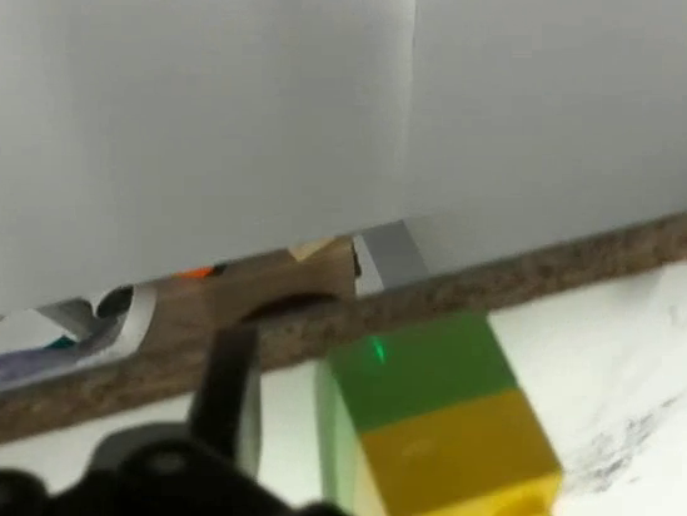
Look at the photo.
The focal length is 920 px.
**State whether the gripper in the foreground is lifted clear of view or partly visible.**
The gripper is partly visible at the bottom edge of the photo.

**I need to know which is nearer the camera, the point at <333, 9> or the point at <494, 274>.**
point at <494, 274>

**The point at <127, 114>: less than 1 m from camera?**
yes

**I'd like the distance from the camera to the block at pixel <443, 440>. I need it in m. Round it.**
0.16

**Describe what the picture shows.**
A blurry, tilted close-up shows a green and yellow block on a white surface beside a black gripper, with a brown strip, a plain grey surface and a gap revealing other items behind.

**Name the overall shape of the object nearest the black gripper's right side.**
Rectangular block

